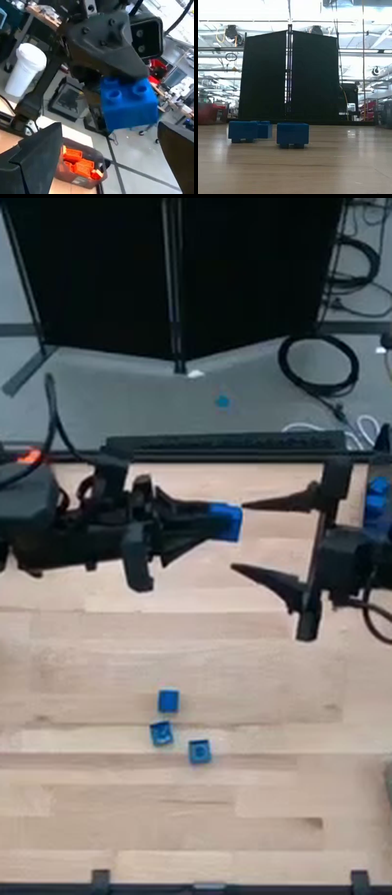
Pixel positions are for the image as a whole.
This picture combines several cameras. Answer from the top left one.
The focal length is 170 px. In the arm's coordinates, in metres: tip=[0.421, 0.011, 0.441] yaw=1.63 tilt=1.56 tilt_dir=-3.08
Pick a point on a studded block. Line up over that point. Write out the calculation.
Studded block: pixel (128, 103)
Going straight down, the gripper lands at: (109, 127)
Gap right in the picture ≈ 0.000 m
Gap up in the picture ≈ 0.002 m
Picture right, in the arm's axes = (cos(yaw), sin(yaw)) = (cos(1.63), sin(1.63)) = (-0.059, 0.998)
Picture up, in the arm's axes = (-sin(yaw), cos(yaw)) = (-0.998, -0.059)
Move = gap right × picture right + gap up × picture up = 0.000 × (-0.059, 0.998) + 0.002 × (-0.998, -0.059) = (-0.002, 0.000) m
Goal = tip + move = (0.421, 0.011) + (-0.002, 0.000) = (0.419, 0.011) m
Distance to move = √((-0.002)² + 0.000²) = 0.002 m
Already lined up (within 0.02 m)? 0.002 < 0.02, so yes
